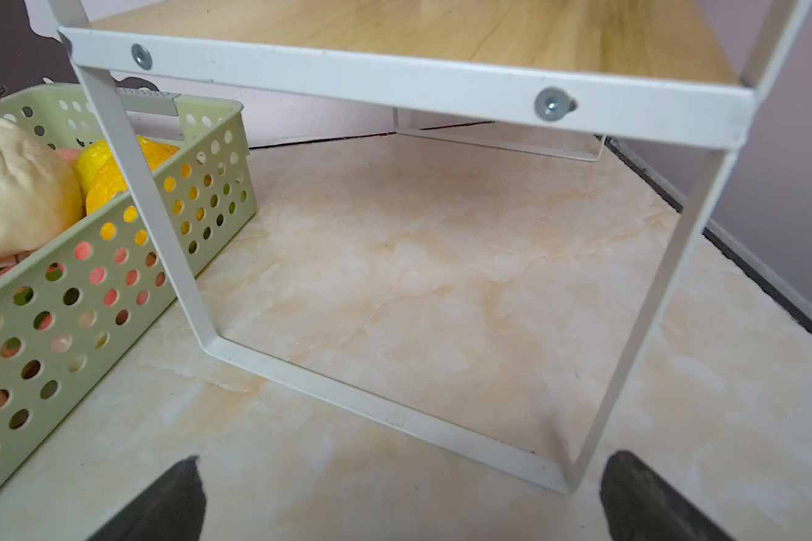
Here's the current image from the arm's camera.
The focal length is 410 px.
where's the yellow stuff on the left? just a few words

inside the green basket

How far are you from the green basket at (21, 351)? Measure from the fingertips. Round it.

From the fingertips, the distance to the green basket at (21, 351) comes to 19 centimeters.

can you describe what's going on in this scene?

a low view of a shiny cream and tan floor shows the bottom of a white-framed shelf with a light wood-look board. on the left is a green basket with round holes, holding yellow, pink and cream-coloured things. there's a pale wall behind and to the right, and two dark gripper tips show at the bottom edge.

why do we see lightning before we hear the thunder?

light travels much faster than sound, so the flash reaches us first.

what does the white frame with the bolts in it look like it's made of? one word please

metal

